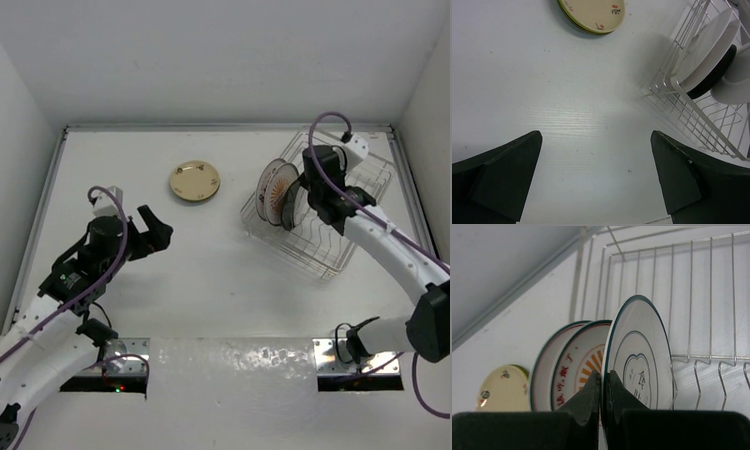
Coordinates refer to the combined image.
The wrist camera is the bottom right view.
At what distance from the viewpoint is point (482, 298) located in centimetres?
56.5

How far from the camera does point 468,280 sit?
510mm

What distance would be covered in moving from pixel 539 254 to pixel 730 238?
1.298 feet

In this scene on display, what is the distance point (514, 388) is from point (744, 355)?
415mm

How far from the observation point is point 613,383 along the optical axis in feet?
0.374

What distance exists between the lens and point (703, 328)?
32.7 cm

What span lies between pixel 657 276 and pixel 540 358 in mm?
255

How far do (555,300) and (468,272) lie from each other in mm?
217

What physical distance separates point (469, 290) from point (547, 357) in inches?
16.28

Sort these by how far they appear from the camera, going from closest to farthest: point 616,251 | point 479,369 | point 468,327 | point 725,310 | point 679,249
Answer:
point 725,310
point 679,249
point 616,251
point 479,369
point 468,327

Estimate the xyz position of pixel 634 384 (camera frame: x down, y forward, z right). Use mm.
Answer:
(41, 190, 29)

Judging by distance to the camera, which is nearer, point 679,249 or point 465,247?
point 679,249

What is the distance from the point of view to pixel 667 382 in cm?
26.4

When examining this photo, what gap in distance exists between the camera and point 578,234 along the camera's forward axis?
491 mm

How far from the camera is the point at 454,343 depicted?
597 mm

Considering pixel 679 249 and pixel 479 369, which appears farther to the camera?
pixel 479 369

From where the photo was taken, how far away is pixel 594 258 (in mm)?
450

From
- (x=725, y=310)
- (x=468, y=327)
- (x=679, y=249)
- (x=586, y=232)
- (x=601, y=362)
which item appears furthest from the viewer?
(x=468, y=327)

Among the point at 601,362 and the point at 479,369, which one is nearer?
the point at 601,362

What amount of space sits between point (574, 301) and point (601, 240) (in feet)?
0.460

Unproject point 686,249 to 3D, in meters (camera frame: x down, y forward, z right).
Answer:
(-0.152, 0.366, 0.147)

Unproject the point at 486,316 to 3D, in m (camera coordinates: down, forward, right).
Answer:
(-0.056, 0.562, -0.296)

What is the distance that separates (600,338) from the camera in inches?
10.90
